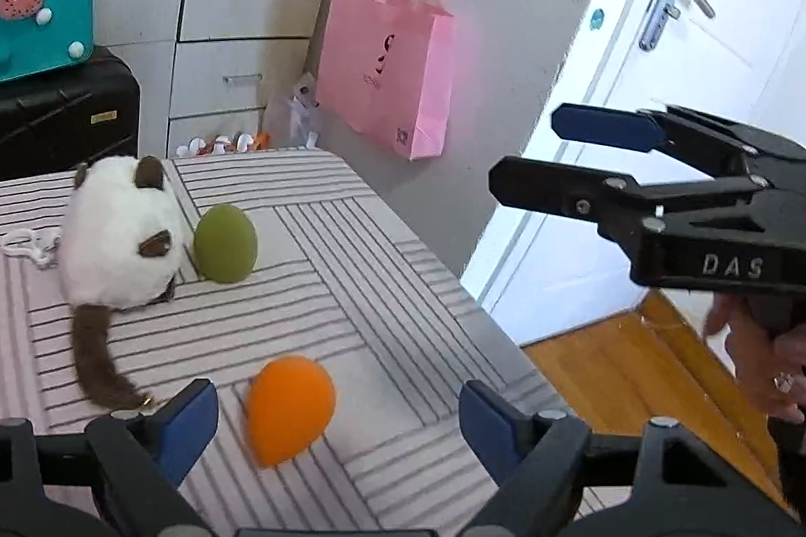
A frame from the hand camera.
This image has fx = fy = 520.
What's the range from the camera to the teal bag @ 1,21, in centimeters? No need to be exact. 59 cm
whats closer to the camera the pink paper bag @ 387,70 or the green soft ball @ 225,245 the green soft ball
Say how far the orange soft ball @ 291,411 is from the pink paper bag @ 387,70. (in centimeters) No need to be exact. 78 cm
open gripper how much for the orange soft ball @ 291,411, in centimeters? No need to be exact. 5 cm
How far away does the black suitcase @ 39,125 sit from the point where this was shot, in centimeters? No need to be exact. 70 cm
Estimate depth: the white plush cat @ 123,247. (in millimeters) 237 mm
